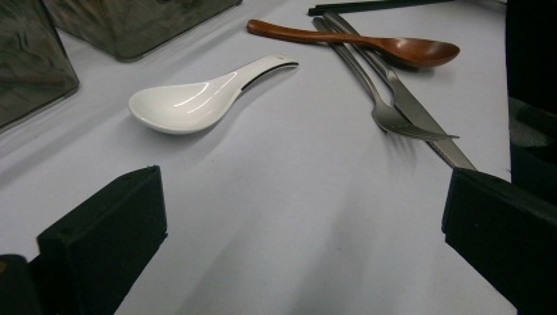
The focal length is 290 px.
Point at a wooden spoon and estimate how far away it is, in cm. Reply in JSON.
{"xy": [418, 53], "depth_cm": 24.7}
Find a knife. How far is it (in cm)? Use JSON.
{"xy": [409, 105], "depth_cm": 21.4}
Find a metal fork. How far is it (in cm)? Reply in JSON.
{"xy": [389, 120], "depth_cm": 20.1}
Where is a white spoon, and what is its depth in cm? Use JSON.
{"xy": [179, 109], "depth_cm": 16.9}
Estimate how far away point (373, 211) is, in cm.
15.5
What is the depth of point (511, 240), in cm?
6.7
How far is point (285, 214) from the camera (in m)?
0.146
